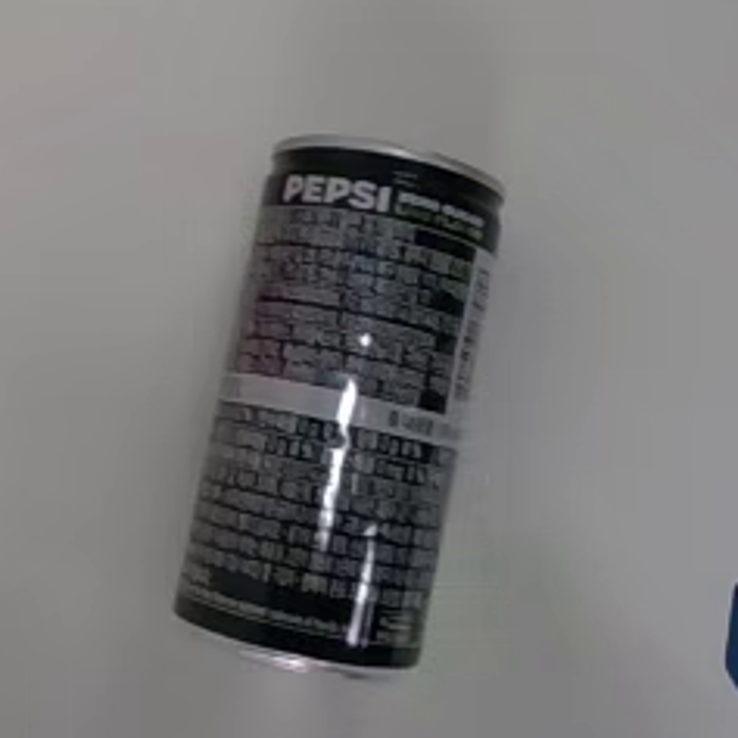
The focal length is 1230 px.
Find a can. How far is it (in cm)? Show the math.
Pixel: (334, 443)
Endpoints: (291, 665), (391, 145)
Size in the image = √((391 - 291)² + (665 - 145)²) = 530 px
Actual size ≈ 10.5 cm
Distance = focal length · actual size / size in the image = 1230 · 10.5 / 530 = 24.4 cm
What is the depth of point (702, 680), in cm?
26.0
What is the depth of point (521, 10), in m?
0.293
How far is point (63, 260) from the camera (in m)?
0.312
